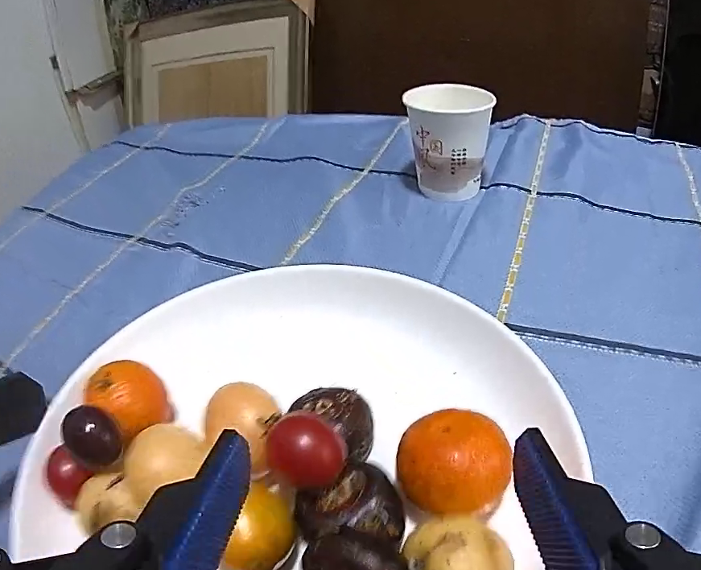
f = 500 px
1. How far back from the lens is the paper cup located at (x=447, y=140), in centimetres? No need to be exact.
Estimated at 37 centimetres.
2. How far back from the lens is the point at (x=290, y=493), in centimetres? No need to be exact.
Estimated at 19 centimetres.
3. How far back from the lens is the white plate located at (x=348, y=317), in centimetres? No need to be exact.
Estimated at 28 centimetres.
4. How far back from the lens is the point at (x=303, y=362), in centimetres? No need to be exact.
Estimated at 27 centimetres.
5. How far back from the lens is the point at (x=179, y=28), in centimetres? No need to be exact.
Estimated at 128 centimetres.
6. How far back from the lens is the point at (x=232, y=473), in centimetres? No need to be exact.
Estimated at 10 centimetres.
